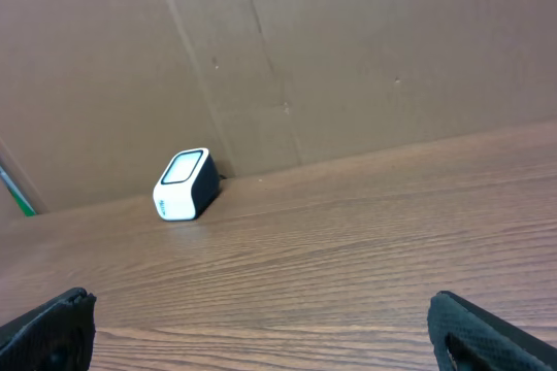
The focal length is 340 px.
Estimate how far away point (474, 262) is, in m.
0.32
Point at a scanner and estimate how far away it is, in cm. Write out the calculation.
Position in the image: (186, 186)
Edge pixels: (158, 214), (213, 160)
Apparent span = sqrt((213 - 158)^2 + (214 - 160)^2) = 77 px
Real span: about 14.1 cm
Depth = focal length * real span / apparent span = 340 * 14.1 / 77 = 62.3 cm
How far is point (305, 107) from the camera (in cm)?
60.2
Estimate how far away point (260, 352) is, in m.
0.30
